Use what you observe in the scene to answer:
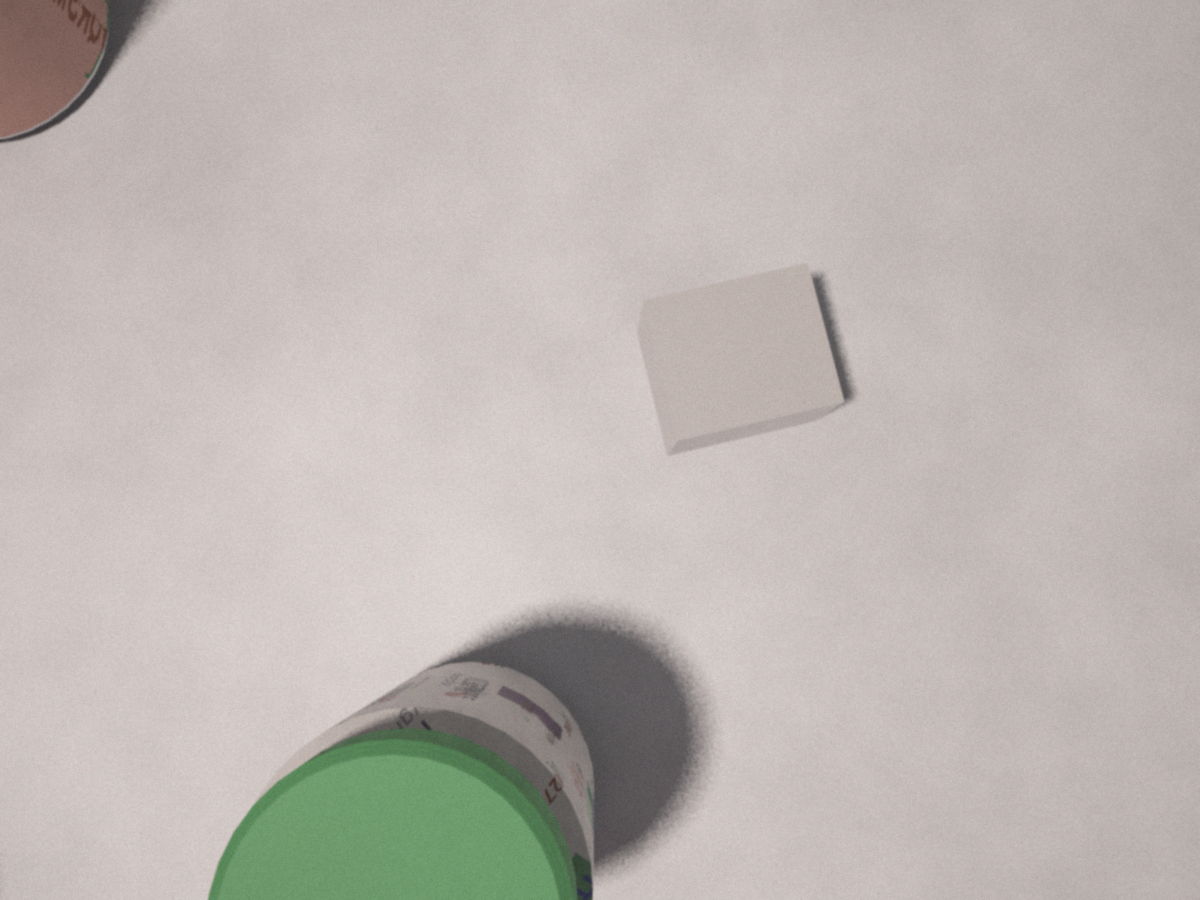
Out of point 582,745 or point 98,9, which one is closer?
point 582,745

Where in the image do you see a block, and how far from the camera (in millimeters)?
(737, 359), 241 millimeters

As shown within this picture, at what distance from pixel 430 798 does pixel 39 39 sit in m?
0.209

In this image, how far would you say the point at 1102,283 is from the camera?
0.278 m

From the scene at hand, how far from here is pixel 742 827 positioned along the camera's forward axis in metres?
0.264

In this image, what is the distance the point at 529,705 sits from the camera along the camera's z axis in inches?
8.73

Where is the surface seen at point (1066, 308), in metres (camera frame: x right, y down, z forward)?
(0.122, -0.037, 0.278)

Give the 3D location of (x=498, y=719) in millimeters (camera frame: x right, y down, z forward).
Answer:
(-18, 48, 188)

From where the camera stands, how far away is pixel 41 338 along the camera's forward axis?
0.906 ft

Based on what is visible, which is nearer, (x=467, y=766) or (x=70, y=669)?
(x=467, y=766)

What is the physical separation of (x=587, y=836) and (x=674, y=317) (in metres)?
0.114

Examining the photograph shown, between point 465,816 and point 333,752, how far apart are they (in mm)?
22

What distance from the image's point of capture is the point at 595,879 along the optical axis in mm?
262

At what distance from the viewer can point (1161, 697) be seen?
26.7 centimetres

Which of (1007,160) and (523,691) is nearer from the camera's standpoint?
(523,691)

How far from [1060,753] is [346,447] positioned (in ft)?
0.642

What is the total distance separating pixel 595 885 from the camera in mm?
262

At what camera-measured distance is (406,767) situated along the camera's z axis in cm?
16.0
